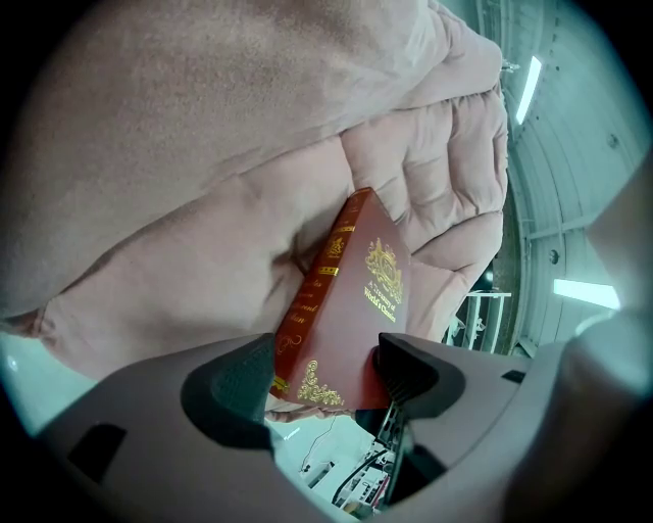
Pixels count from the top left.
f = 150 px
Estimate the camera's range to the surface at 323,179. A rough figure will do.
17 centimetres
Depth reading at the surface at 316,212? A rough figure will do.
17 centimetres
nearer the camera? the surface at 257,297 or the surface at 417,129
the surface at 257,297
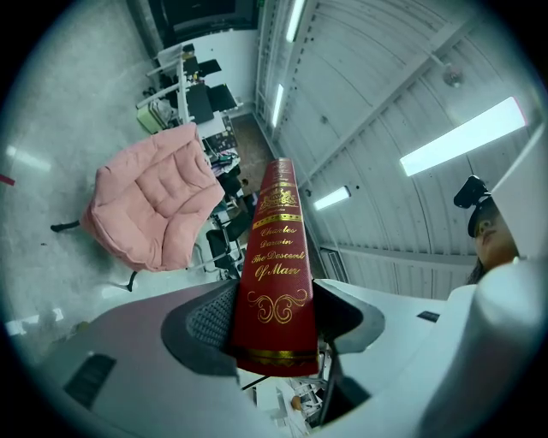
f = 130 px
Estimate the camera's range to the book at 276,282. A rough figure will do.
8 centimetres
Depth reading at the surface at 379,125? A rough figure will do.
116 centimetres
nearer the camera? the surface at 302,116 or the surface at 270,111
the surface at 302,116
